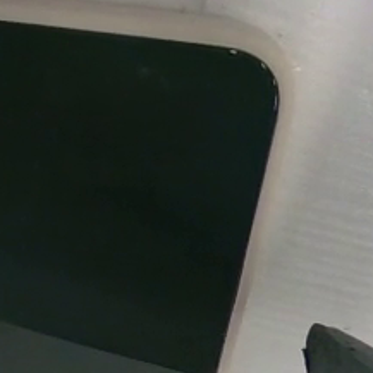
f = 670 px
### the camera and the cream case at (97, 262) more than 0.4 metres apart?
No

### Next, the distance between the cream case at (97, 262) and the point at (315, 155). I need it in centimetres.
roughly 5.8 centimetres

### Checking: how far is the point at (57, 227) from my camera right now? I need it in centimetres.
About 16.1 centimetres.

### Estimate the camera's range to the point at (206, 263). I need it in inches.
I'd estimate 6.5 inches.

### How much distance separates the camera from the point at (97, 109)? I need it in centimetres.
About 14.6 centimetres from the camera.

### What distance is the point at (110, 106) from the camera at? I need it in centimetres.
Approximately 14.6 centimetres.

